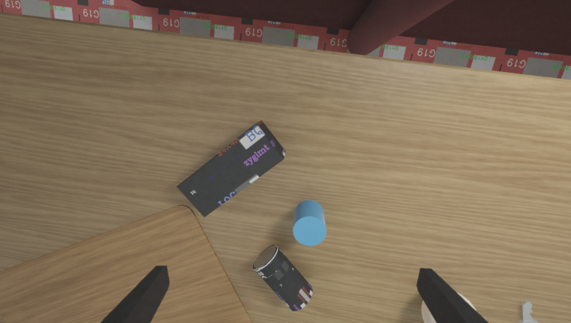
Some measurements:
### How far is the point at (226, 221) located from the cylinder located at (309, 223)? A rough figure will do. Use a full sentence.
The vector from the point at (226, 221) to the cylinder located at (309, 223) has a length of 78mm.

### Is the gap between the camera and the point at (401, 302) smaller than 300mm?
yep

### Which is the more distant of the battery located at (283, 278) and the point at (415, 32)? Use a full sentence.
For the battery located at (283, 278) versus the point at (415, 32), the deeper object is the point at (415, 32).

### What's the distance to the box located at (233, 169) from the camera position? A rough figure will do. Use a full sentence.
The camera sees the box located at (233, 169) at a depth of 174mm.

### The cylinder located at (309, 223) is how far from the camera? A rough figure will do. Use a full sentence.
In camera coordinates, the cylinder located at (309, 223) has a depth of 179mm.

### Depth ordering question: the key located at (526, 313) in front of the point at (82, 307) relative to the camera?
yep

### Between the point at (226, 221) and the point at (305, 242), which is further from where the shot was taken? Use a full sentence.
In terms of distance to the camera, between the point at (305, 242) and the point at (226, 221) the larger belongs to the point at (226, 221).

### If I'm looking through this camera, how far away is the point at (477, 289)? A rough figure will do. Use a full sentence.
The camera sees the point at (477, 289) at a depth of 214mm.

